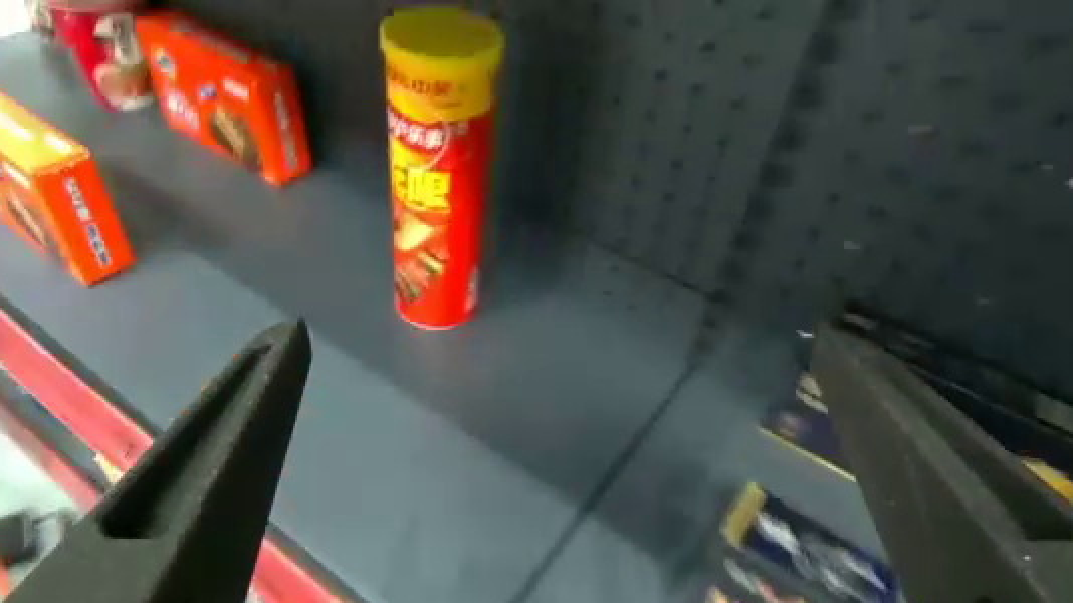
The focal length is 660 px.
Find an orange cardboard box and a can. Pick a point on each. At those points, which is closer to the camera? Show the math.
Orange cardboard box: at (29, 171), depth ≈ 42.0 cm
Can: at (439, 41), depth ≈ 36.0 cm
Compare the depths: 36.0 < 42.0
Answer: can
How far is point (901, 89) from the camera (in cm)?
32.7
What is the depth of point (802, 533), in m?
0.285
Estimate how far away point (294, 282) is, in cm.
50.9
